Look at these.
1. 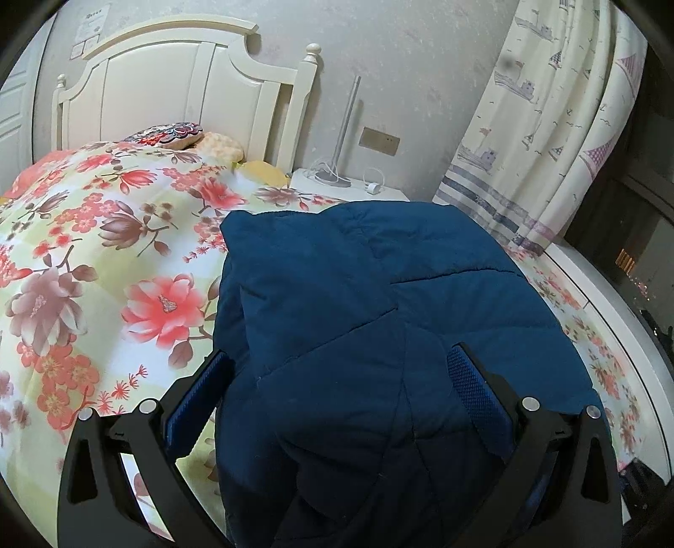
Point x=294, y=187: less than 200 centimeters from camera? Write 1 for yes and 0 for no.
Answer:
1
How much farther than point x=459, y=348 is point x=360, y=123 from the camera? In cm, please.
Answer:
89.0
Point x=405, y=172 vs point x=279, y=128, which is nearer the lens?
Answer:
point x=279, y=128
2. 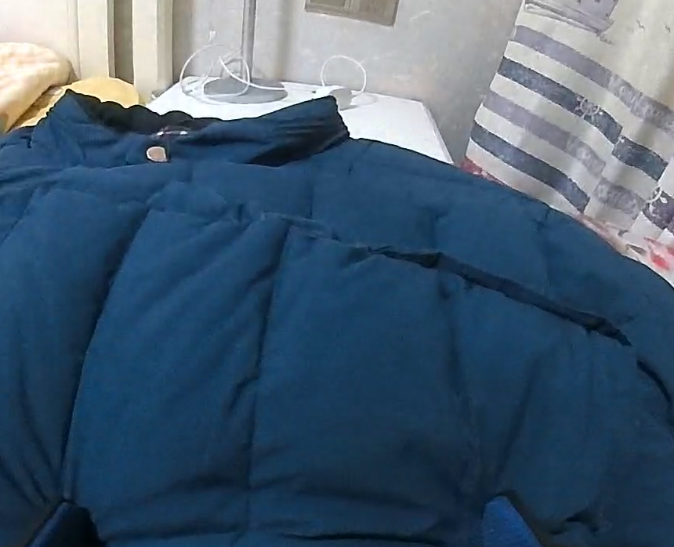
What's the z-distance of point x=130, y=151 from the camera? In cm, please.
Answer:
24.1
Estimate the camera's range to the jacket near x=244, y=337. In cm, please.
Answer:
11.1
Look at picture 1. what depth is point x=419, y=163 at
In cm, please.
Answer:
111.9
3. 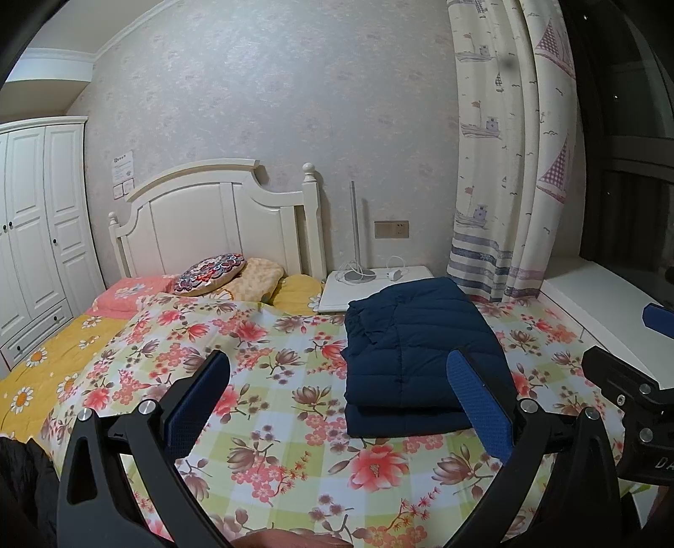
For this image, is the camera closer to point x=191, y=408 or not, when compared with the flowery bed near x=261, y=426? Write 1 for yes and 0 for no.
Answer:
1
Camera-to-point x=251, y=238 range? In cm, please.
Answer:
132.6
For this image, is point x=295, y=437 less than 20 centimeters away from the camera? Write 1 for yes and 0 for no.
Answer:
0
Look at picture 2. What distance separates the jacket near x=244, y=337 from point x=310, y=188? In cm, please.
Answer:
10.2
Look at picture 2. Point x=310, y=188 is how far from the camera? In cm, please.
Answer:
19.9
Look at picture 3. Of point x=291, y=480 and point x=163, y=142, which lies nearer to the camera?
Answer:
point x=291, y=480
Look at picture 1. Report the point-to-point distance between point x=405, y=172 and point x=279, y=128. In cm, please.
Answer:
61.8
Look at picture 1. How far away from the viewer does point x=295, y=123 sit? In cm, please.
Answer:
91.4
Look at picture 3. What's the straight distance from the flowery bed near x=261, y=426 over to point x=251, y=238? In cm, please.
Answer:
112.6
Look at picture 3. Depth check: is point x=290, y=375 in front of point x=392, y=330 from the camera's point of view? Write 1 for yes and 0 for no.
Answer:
0
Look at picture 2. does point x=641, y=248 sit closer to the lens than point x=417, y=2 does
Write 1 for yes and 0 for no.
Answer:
1
